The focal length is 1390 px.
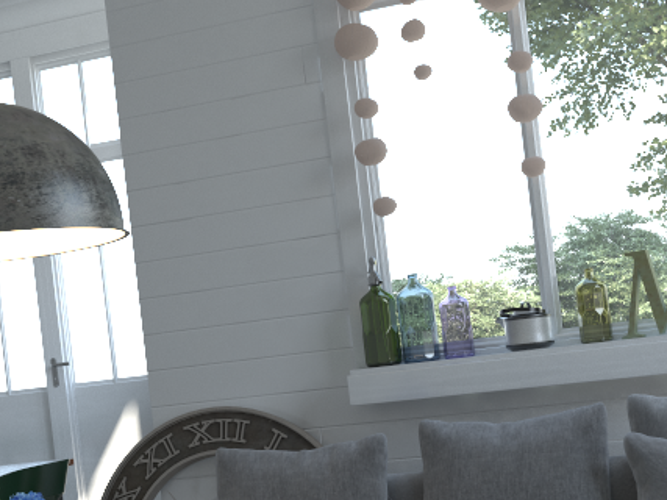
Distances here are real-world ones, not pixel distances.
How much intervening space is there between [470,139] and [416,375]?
0.93 meters

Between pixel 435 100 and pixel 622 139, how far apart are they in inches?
27.6

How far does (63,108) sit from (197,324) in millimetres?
3239

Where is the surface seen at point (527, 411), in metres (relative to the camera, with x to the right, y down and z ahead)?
(0.71, 0.60, 5.22)

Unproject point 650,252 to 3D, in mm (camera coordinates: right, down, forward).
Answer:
(1132, 17, 5214)

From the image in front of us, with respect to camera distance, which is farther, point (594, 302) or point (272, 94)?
point (594, 302)

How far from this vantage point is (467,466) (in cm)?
473

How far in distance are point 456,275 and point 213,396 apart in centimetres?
107

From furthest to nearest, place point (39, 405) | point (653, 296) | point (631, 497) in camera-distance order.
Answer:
point (39, 405)
point (653, 296)
point (631, 497)

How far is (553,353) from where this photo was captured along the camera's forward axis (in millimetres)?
5044

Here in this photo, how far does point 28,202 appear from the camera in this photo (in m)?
2.66

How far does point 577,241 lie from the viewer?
528 cm

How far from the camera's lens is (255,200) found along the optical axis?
5515 millimetres

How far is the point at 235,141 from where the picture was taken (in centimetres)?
555

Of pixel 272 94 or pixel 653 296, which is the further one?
pixel 272 94

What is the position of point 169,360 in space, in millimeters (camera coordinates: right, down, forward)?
(-661, 444, 5572)

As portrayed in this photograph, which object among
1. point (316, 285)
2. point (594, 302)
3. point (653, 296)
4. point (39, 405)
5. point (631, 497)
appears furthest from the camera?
point (594, 302)

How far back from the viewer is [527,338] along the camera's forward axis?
509cm

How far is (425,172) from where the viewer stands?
5.43 m

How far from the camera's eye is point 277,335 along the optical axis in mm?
5465

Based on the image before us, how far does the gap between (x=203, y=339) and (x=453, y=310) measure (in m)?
9.28

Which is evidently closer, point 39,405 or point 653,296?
point 653,296

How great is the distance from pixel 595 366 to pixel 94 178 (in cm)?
267
